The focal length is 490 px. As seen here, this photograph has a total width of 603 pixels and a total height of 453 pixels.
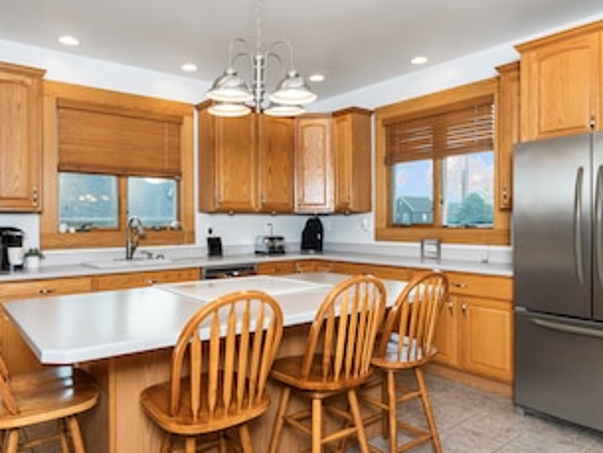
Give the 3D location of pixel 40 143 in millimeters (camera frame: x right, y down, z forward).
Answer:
(-2028, -644, 3613)

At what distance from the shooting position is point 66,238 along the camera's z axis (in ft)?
12.9

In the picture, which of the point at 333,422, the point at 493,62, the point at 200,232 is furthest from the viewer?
the point at 200,232

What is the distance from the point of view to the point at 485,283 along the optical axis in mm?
3573

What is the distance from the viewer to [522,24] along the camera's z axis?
3638 millimetres

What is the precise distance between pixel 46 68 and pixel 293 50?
6.67 feet

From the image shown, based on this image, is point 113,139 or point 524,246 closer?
point 524,246

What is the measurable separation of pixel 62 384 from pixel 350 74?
3827 millimetres

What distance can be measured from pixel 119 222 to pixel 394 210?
273cm

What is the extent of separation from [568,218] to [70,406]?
2.79 metres

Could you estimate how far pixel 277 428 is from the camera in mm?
2131

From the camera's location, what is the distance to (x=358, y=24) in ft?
11.6

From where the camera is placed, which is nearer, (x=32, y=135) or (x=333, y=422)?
(x=333, y=422)

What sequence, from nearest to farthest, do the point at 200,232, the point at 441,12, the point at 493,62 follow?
1. the point at 441,12
2. the point at 493,62
3. the point at 200,232

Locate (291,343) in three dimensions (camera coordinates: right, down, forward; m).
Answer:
(-0.06, 0.60, 2.49)

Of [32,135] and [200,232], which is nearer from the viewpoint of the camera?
[32,135]

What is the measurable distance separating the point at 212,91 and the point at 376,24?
174 centimetres

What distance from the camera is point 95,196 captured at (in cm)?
417

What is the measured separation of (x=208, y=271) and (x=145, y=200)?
992 mm

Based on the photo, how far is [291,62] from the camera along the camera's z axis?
4.02m

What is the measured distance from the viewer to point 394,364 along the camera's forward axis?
7.52 ft

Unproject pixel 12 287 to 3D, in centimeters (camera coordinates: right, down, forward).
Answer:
(-197, 41, 316)

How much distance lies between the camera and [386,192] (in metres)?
5.09
